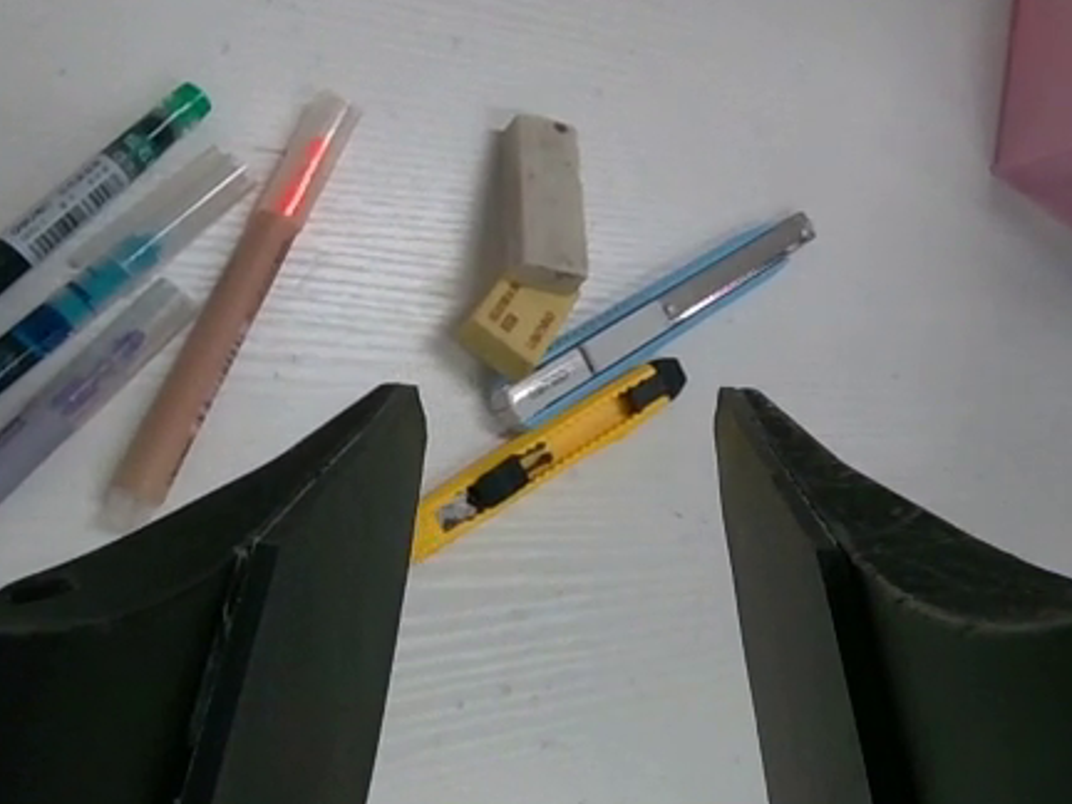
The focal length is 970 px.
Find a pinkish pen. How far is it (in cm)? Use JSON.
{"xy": [227, 311], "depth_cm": 23.4}
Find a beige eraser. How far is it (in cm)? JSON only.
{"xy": [529, 244], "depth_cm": 26.7}
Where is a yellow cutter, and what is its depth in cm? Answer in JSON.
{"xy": [549, 457], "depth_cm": 27.8}
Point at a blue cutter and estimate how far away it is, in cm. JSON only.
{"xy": [661, 316], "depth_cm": 30.6}
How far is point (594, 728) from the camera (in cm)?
27.5
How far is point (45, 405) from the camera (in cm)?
21.1
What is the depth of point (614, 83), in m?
0.321
